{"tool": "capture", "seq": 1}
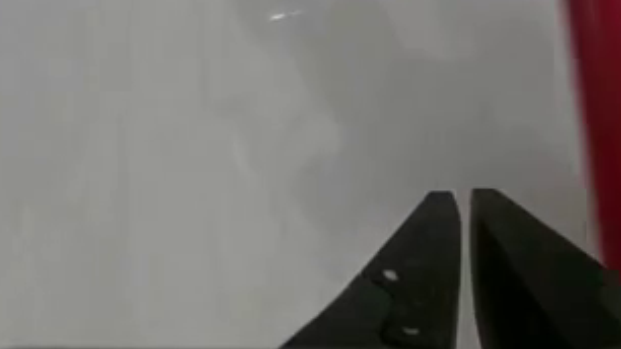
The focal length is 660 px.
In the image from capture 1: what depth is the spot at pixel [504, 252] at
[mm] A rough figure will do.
Roughly 81 mm
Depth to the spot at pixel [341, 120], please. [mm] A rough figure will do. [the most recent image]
Roughly 220 mm
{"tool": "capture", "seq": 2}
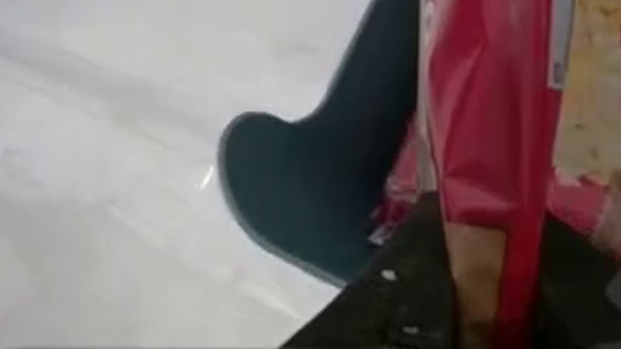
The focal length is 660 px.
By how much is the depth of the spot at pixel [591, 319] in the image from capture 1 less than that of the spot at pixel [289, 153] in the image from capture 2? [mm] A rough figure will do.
193 mm
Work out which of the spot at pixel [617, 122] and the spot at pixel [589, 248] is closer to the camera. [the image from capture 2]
The spot at pixel [589, 248]
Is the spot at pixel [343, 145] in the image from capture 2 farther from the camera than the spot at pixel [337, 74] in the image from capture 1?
Yes
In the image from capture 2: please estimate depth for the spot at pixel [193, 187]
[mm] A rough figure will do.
Roughly 392 mm
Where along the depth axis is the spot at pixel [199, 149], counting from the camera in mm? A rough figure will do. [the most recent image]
Roughly 401 mm
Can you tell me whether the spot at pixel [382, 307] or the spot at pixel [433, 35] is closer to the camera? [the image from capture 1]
The spot at pixel [382, 307]
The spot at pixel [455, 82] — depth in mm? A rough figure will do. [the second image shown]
Roughly 77 mm
